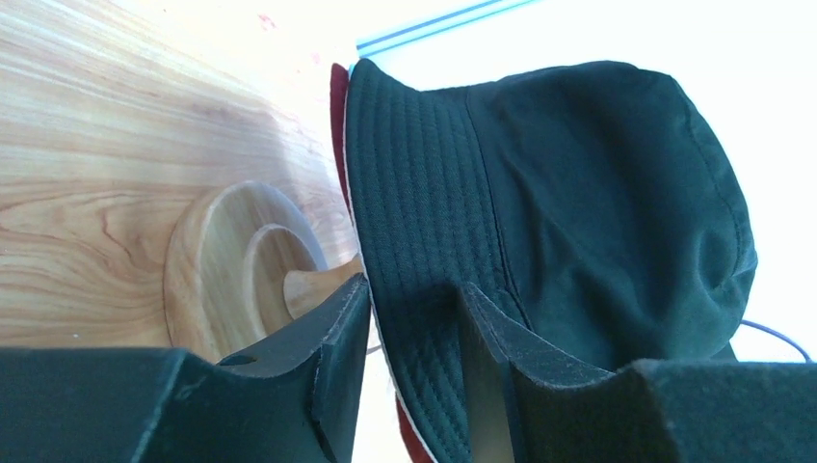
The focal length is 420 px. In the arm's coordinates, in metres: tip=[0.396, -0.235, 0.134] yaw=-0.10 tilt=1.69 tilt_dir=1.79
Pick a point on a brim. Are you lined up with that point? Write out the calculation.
Brim: pixel (424, 219)
Where the gripper would land, going straight down: (414, 287)
Offset right in the image ≈ -0.016 m (measured in the arm's xy plane; from this camera angle, the point appears right of the landing spot)
Offset up in the image ≈ 0.018 m
Image right, in the arm's axes = (cos(yaw), sin(yaw)) = (cos(-0.10), sin(-0.10)) = (0.995, -0.100)
Image up, in the arm's axes = (-sin(yaw), cos(yaw)) = (0.100, 0.995)
Move = offset right × image right + offset up × image up = -0.016 × (0.995, -0.100) + 0.018 × (0.100, 0.995) = (-0.014, 0.020) m
Goal = tip + move = (0.396, -0.235) + (-0.014, 0.020) = (0.382, -0.215) m
Length of the move = √((-0.014)² + 0.020²) = 0.024 m
Lined up (within 0.02 m)? 0.024 ≥ 0.02, so no
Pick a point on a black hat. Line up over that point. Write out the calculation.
Black hat: pixel (545, 190)
Where the gripper would land, going straight down: (414, 287)
Offset right in the image ≈ 0.002 m
Offset up in the image ≈ 0.045 m
Image right, in the arm's axes = (cos(yaw), sin(yaw)) = (cos(-0.10), sin(-0.10)) = (0.995, -0.100)
Image up, in the arm's axes = (-sin(yaw), cos(yaw)) = (0.100, 0.995)
Move = offset right × image right + offset up × image up = 0.002 × (0.995, -0.100) + 0.045 × (0.100, 0.995) = (0.006, 0.045) m
Goal = tip + move = (0.396, -0.235) + (0.006, 0.045) = (0.402, -0.190) m
Length of the move = √(0.006² + 0.045²) = 0.045 m
Lined up before moving (within 0.02 m)? 0.045 ≥ 0.02, so no
